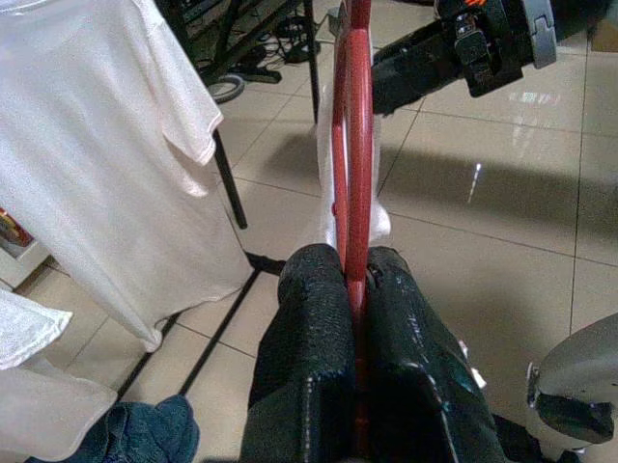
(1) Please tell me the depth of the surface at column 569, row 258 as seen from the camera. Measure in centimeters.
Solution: The camera is 98.4 cm from the surface at column 569, row 258.
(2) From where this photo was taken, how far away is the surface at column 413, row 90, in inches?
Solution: Around 8.6 in.
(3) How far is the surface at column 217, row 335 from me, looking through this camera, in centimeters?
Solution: Maybe 100.0 cm.
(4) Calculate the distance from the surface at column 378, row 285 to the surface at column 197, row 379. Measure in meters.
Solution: Around 0.971 m, point to point.
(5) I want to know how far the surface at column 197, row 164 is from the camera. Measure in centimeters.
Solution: Close to 70.7 cm.
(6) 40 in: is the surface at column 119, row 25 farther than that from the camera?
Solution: no
